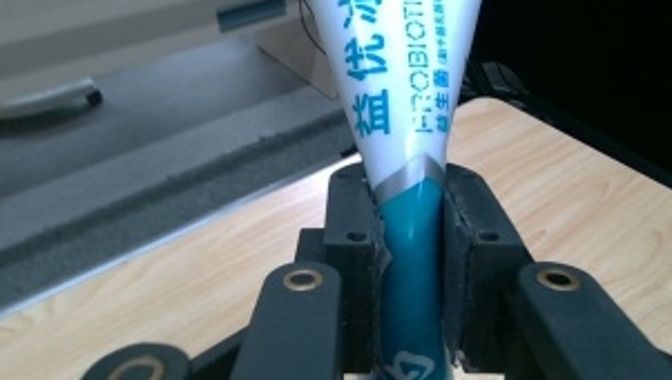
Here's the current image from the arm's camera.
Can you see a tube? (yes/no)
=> yes
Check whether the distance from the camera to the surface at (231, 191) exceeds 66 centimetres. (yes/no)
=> yes
